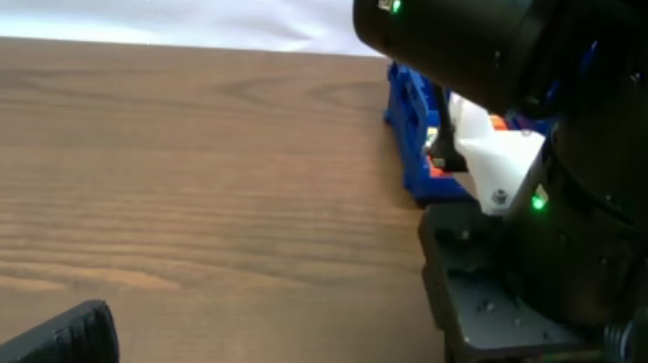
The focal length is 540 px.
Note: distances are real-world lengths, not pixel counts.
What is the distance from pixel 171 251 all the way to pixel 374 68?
334mm

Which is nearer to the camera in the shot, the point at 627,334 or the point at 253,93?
the point at 627,334

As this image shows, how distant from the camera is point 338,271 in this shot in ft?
1.101

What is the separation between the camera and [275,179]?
409 millimetres

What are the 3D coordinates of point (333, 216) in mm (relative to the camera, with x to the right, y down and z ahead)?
(7, 24, 379)

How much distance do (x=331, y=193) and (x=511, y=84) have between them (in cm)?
26.4

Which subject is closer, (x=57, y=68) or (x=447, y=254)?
(x=447, y=254)

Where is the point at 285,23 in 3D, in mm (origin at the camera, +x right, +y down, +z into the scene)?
(-43, -178, 594)

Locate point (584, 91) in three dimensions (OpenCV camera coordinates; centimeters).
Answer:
(7.4, -2.5, 14.4)

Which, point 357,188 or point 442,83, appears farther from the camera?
point 357,188

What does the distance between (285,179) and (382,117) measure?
0.445ft

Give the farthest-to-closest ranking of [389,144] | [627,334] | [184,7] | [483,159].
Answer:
[184,7], [389,144], [483,159], [627,334]

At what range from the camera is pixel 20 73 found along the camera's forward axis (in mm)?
512

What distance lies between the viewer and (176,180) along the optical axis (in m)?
0.398

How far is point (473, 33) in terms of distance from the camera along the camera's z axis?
14.2 centimetres

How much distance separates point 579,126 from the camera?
5.86 inches

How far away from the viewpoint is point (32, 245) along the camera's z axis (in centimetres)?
33.9

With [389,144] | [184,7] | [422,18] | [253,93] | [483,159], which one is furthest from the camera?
[184,7]

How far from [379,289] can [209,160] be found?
17.6cm

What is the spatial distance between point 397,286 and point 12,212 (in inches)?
9.87

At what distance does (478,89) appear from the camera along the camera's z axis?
151 millimetres

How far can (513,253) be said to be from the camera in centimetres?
18.4
